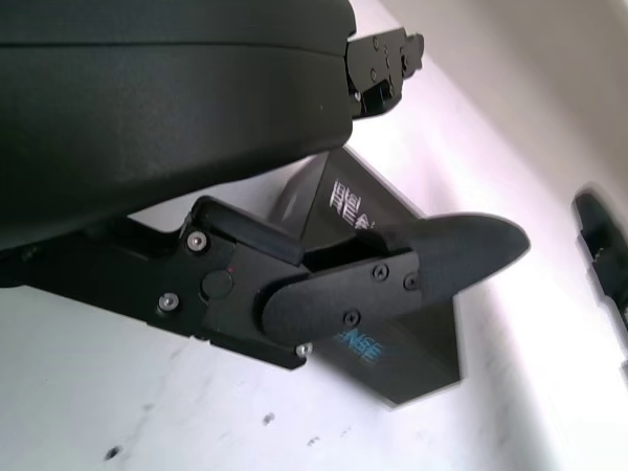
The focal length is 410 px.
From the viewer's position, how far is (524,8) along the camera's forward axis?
502mm

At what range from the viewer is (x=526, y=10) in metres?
0.503

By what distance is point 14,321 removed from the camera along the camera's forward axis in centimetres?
11.8

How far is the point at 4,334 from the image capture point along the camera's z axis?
116 millimetres

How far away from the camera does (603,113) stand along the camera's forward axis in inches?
22.48

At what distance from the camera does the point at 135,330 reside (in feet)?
0.454

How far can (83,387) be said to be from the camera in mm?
122
